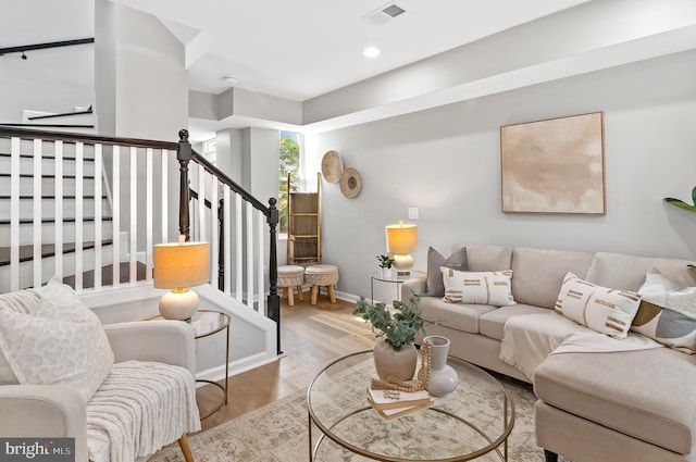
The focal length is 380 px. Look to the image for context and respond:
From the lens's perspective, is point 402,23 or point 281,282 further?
point 281,282

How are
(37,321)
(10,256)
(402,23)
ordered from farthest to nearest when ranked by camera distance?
(402,23) > (10,256) > (37,321)

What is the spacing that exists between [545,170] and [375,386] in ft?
8.12

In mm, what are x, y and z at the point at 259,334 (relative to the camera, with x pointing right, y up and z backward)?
(-713, -831, -3020)

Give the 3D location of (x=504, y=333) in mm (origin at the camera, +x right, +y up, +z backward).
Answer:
(1059, -694, -2549)

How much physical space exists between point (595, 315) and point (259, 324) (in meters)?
2.33

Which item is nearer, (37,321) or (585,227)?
(37,321)

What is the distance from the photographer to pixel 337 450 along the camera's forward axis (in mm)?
1926

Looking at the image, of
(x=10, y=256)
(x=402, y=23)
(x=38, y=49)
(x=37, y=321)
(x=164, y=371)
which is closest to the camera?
(x=37, y=321)

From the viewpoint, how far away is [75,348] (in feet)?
4.82

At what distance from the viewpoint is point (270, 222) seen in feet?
10.2

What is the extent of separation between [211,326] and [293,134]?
12.2 feet

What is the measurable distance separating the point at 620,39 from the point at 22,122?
21.3 feet

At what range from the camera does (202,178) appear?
2699 mm

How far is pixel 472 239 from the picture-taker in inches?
145

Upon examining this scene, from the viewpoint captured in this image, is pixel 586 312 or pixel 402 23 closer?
pixel 586 312

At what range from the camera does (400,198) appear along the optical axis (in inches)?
170

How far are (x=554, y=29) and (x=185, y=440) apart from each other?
3.41m

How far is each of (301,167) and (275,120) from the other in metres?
1.05

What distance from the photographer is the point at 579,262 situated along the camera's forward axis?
278 cm

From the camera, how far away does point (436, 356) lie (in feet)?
5.07

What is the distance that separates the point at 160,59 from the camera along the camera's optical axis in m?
3.24

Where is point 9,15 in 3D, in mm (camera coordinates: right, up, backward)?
(-3327, 2115, -3688)
